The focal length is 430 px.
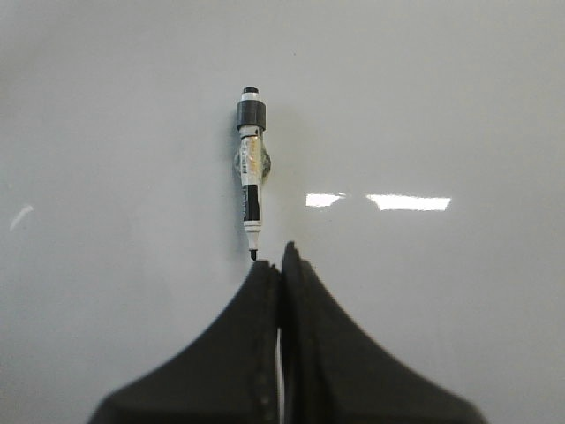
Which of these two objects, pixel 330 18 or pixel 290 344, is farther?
pixel 330 18

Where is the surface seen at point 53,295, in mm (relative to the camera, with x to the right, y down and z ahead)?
(-166, 75, 316)

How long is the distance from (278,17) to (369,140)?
0.138 metres

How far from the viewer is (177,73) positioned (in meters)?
0.368

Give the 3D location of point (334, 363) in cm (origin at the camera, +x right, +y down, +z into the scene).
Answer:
(0.8, 2.8, 7.2)

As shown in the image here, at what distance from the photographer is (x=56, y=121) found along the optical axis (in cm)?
35.1

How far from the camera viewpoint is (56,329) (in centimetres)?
31.2

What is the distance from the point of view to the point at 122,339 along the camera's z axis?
0.312 metres

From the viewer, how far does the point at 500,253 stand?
33.9 cm

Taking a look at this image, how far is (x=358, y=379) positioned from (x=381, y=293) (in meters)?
0.273

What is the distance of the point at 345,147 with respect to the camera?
35.6cm

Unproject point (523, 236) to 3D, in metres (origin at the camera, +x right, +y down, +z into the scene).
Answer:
(0.189, 0.035, 0.343)

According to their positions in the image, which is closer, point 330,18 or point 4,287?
point 4,287

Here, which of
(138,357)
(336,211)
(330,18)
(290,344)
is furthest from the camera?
(330,18)

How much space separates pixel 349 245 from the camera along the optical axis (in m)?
0.336

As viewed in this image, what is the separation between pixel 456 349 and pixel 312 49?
0.267m

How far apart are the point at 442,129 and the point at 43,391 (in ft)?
1.178

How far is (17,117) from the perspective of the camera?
0.350 meters

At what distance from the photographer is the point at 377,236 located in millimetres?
339

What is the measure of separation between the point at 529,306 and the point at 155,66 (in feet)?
1.162

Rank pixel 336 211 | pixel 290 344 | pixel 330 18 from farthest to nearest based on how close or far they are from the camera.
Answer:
pixel 330 18 > pixel 336 211 > pixel 290 344

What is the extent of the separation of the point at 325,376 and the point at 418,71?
0.353 metres
